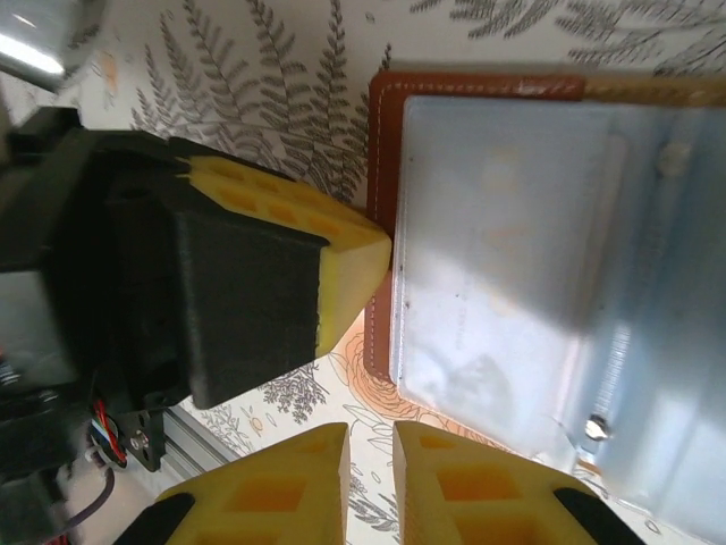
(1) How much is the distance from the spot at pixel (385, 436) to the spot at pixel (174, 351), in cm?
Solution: 9.9 centimeters.
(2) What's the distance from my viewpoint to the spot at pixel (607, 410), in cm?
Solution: 11.9 centimeters.
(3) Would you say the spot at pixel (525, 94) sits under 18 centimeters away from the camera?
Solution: Yes.
